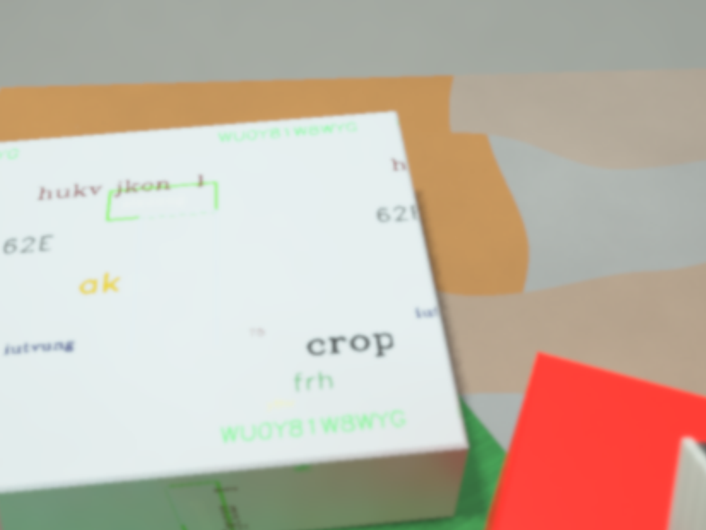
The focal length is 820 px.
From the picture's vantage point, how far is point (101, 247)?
19.2cm

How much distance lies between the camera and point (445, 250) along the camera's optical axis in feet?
0.776

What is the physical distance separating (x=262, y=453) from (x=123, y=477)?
0.027 metres

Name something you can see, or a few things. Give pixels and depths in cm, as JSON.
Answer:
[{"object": "box", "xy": [130, 330], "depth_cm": 17.6}]

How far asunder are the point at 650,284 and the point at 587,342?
1.12 inches

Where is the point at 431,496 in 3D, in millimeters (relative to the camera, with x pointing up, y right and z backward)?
(-50, 17, -174)

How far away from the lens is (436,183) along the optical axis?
254 millimetres

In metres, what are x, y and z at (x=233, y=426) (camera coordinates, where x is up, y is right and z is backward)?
(-0.032, -0.024, -0.160)

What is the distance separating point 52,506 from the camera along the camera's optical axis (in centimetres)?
15.9

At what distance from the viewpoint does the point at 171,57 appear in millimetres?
1477

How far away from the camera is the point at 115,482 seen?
15.4 centimetres

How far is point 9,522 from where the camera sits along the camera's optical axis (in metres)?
0.162

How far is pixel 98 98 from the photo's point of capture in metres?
0.283
